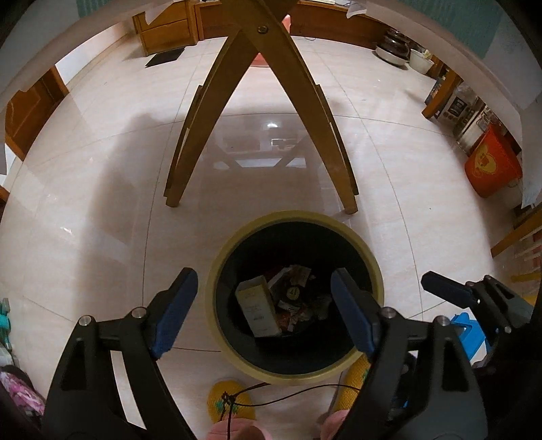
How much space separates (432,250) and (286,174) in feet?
1.82

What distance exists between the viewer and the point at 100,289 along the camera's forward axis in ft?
1.46

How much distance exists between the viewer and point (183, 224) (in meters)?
0.54

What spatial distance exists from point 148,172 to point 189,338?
52.7cm

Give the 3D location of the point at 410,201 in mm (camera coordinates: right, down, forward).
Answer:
(488, -48, 586)

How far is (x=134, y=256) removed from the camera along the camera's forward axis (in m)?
0.50

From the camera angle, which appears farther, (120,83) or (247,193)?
(120,83)

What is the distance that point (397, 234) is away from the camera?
0.54 m

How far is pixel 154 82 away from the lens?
87.4 cm

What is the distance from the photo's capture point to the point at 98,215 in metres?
0.54

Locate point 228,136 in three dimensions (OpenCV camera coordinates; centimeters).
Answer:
(-12.4, -26.6, 66.4)

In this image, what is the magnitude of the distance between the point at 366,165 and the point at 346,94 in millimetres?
443

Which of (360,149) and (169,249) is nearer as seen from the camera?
(169,249)

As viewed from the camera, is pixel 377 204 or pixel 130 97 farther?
pixel 130 97

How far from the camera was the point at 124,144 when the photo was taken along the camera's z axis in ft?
2.20

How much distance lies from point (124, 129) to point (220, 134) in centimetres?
48.4

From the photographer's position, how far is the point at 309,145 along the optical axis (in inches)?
26.07
